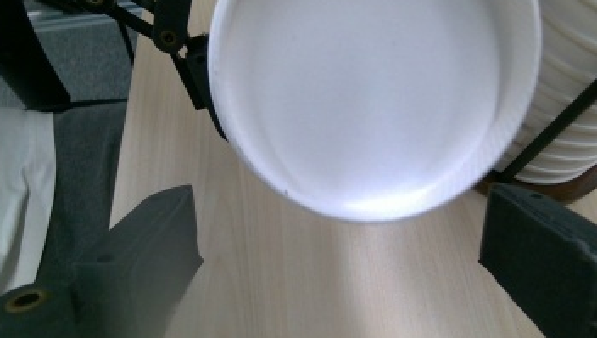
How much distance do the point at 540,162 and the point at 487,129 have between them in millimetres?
115

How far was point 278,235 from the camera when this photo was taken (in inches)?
8.90

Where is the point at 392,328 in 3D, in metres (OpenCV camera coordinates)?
(0.052, 0.088, 0.198)

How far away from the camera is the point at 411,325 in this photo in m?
0.198

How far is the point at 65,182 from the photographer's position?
0.313 meters

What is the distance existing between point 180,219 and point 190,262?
0.044ft

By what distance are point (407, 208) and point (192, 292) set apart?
0.150 meters

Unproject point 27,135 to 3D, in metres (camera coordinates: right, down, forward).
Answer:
(-0.236, -0.030, 0.327)

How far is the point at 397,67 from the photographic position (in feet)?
0.362

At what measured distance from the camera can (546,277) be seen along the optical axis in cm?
7.4

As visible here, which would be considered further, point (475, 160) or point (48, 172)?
point (48, 172)

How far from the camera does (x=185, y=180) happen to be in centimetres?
24.3

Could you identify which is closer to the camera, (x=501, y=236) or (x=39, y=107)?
(x=501, y=236)

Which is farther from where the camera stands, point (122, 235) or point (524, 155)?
point (524, 155)

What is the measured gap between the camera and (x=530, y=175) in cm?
20.7

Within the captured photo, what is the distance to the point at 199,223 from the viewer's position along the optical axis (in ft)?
0.756

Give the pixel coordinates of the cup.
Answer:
(372, 97)

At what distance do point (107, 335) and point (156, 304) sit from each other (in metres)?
0.010
